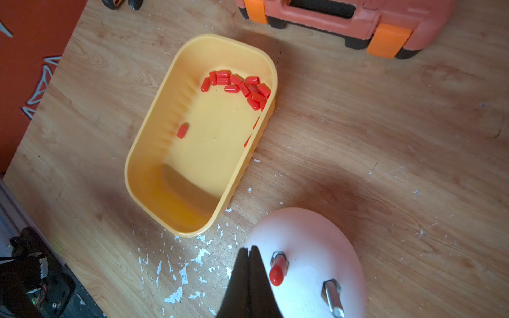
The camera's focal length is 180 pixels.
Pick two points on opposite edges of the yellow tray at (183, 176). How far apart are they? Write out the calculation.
True span ≈ 24.7 cm
Edges: (158, 221), (243, 43)
Span in pixels = √((243 − 158)² + (221 − 43)²) = 197 px
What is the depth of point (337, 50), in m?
0.27
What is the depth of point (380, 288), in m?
0.21
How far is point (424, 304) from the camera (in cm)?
20.1
